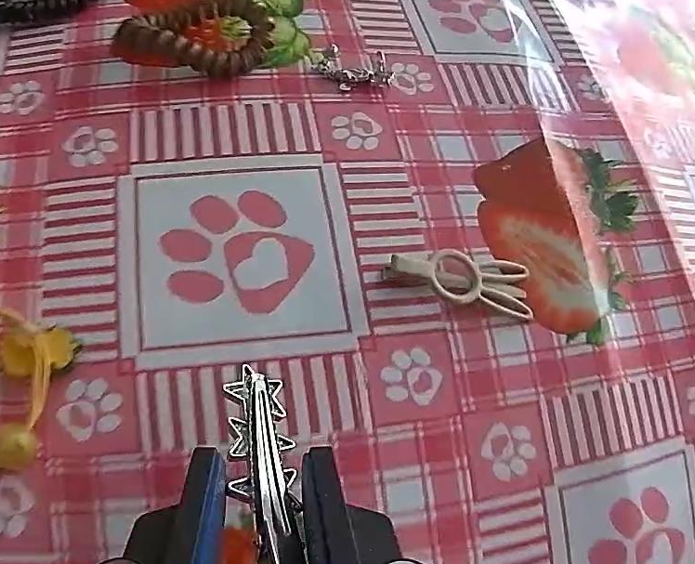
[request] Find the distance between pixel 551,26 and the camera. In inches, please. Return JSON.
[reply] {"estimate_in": 10.6}
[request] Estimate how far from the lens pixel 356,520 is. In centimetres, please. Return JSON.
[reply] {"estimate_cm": 9.0}
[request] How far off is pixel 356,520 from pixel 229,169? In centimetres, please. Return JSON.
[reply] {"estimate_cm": 13.8}
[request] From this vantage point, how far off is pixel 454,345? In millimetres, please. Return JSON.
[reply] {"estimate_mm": 186}
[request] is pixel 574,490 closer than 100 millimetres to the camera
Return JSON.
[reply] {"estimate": false}
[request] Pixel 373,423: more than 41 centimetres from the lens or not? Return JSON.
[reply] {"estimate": false}
